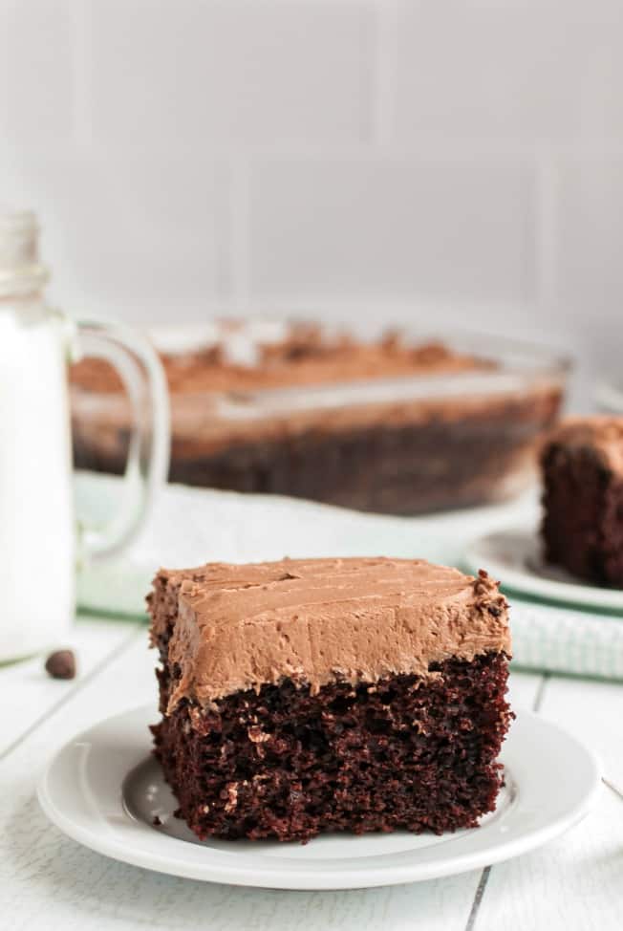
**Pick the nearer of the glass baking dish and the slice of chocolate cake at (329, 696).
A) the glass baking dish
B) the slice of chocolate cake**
B) the slice of chocolate cake

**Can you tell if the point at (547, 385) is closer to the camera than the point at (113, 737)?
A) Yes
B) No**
B) No

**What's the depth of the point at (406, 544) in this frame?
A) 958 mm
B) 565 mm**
A) 958 mm

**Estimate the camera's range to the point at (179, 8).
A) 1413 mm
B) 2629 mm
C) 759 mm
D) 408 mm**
A) 1413 mm

